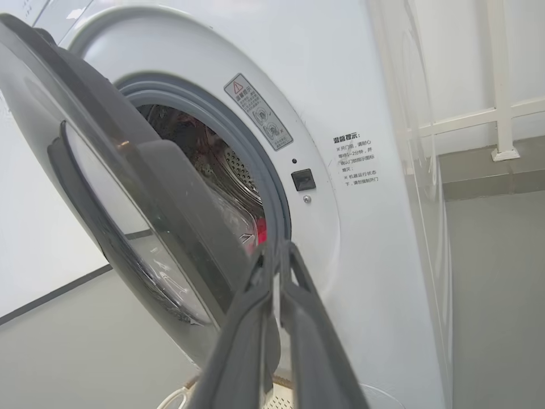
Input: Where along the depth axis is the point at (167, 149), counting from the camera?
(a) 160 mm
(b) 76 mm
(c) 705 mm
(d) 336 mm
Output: (a)
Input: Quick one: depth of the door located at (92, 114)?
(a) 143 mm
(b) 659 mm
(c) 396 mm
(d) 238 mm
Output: (a)
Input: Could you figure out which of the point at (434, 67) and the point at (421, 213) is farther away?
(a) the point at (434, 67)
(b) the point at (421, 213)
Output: (a)
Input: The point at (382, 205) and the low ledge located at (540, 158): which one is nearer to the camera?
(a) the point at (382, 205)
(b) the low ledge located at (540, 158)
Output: (a)
